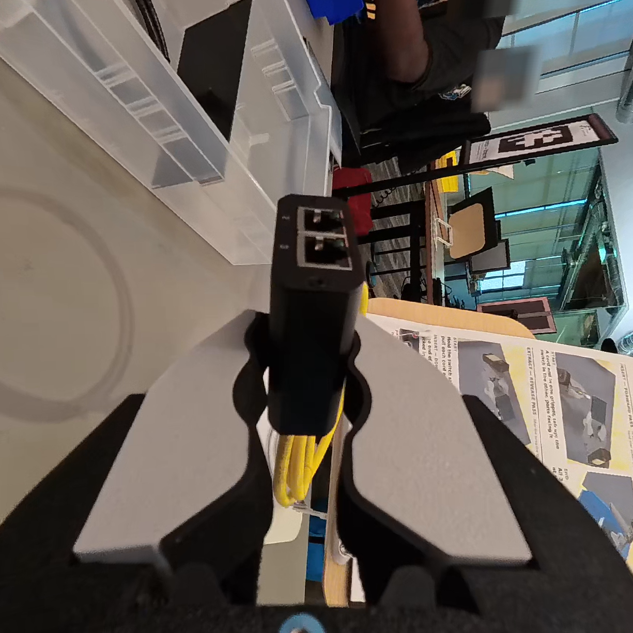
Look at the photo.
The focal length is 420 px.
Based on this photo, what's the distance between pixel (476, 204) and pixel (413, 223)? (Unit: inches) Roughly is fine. 16 inches.
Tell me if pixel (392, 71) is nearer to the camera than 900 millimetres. No.
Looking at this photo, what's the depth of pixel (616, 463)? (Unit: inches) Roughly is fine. 18 inches.
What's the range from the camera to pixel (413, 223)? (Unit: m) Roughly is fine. 2.95 metres.
